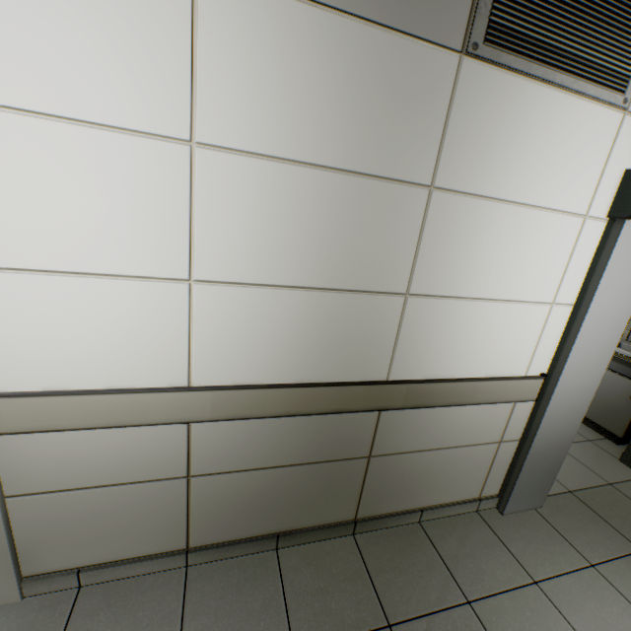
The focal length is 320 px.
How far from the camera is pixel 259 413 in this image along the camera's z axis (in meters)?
1.50

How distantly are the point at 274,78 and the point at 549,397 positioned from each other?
2.34m

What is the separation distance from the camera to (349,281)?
4.79 feet

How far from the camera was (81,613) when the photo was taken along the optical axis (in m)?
1.49

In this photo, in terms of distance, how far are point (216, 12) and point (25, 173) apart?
805 millimetres

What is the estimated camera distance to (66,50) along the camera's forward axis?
950mm

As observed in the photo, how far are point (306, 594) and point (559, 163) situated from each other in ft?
8.47

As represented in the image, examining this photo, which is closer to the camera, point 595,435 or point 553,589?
point 553,589

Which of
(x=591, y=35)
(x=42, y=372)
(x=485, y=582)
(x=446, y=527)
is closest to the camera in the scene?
(x=42, y=372)

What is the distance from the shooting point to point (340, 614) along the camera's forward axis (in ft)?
5.33

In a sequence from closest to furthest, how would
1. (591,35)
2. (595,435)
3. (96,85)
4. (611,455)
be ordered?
(96,85) < (591,35) < (611,455) < (595,435)

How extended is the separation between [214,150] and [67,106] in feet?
1.46

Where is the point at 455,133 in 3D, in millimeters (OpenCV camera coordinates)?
(603, -787, 1364)

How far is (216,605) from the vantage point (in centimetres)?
159

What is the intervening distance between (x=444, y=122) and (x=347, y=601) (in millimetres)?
2400

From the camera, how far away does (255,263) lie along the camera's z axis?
1.32 metres

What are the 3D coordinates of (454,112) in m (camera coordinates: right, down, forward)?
(0.59, -0.86, 1.33)

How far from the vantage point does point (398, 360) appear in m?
1.70

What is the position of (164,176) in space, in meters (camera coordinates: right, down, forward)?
(-0.54, -0.49, 1.12)

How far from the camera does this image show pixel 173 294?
1.27 m

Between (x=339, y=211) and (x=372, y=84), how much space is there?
0.48m

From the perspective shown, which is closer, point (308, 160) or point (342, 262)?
point (308, 160)

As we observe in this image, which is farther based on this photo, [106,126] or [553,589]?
[553,589]
